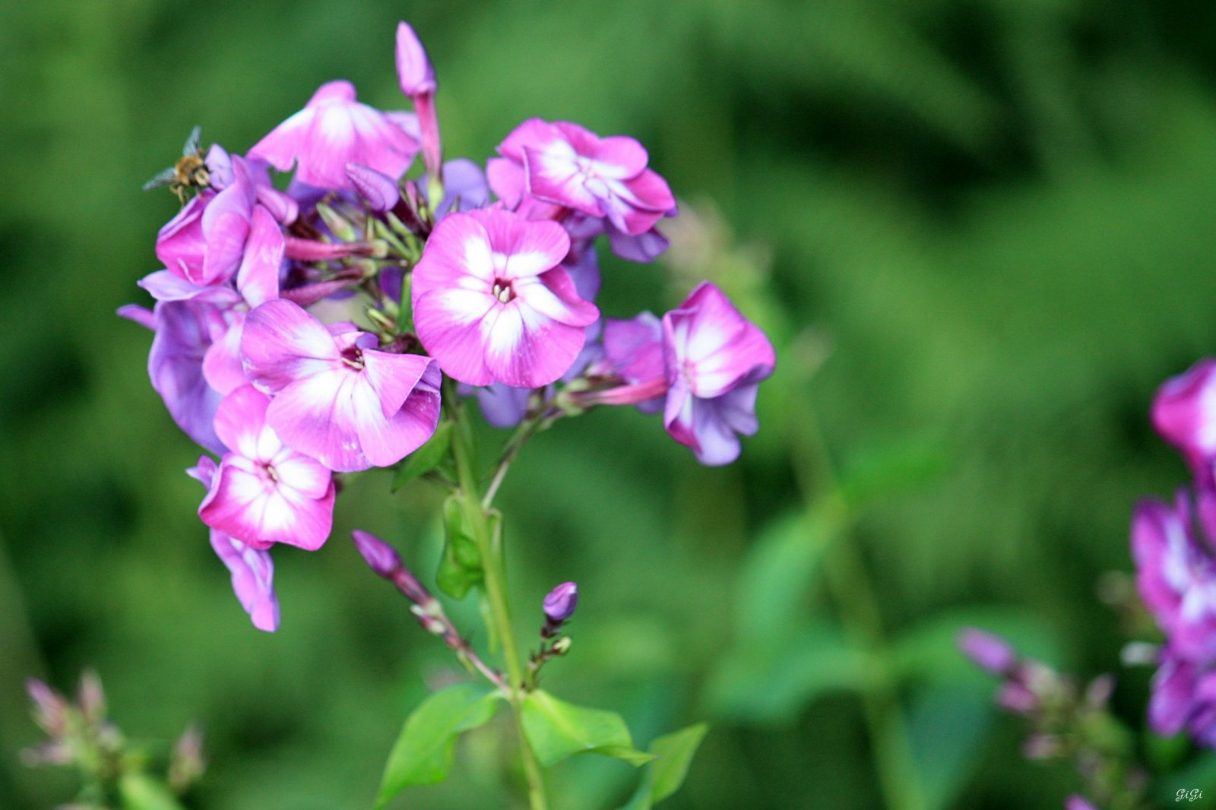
Between the pink flower seen at (338, 389) and the green leaf seen at (952, 663), which is further from where the shot was taken?
=> green leaf
How far away does the phlox flower cluster seen at (411, 305) sit from the point where this was shot? (Unit: cm) Roughly is fine.
=> 24
I'd like to know the distance between the purple bud seen at (413, 64) and the phlox flower cluster seen at (411, 305). (Unit: cm) Roughly is fine.
=> 4
How wide does the phlox flower cluster seen at (411, 305) measure? (Unit: cm) Roughly is fine.
=> 8
How long is the pink flower seen at (338, 389) in reality? (Unit: cm) Roughly is fine.
=> 3
Longest side of the purple bud seen at (413, 64) — how long? (Unit: cm) Roughly is fine.
=> 1
